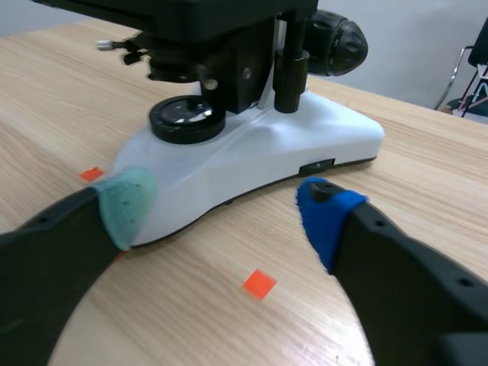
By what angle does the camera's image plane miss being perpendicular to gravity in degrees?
48
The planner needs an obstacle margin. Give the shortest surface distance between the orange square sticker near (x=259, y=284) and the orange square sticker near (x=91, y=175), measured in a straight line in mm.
196
